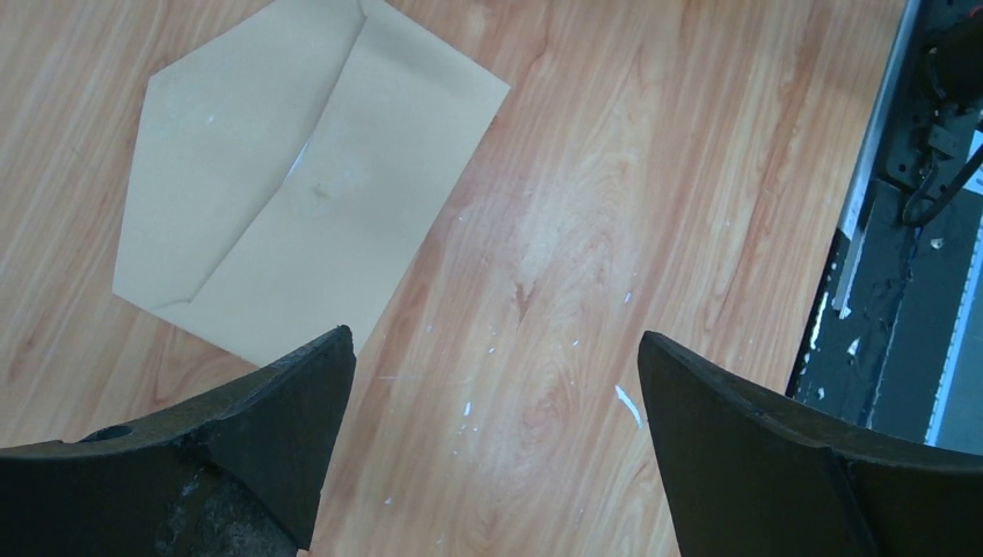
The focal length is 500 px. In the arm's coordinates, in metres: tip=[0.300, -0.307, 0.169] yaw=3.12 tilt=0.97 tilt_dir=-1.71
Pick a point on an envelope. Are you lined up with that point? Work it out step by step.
Envelope: at (315, 121)
Spot straight below the gripper: (451, 329)
Error right in the picture ≈ -0.082 m
Error up in the picture ≈ 0.119 m
Picture right, in the arm's axes = (cos(yaw), sin(yaw)) = (cos(3.12), sin(3.12)) = (-1.000, 0.022)
Picture up, in the arm's axes = (-sin(yaw), cos(yaw)) = (-0.022, -1.000)
Move = error right * picture right + error up * picture up = -0.082 * (-1.000, 0.022) + 0.119 * (-0.022, -1.000) = (0.079, -0.121) m
New position = tip + move = (0.300, -0.307) + (0.079, -0.121) = (0.379, -0.428) m
Length of the move = sqrt(0.079^2 + (-0.121)^2) = 0.145 m
Lined up (within 0.02 m)? 0.145 >= 0.02, so no
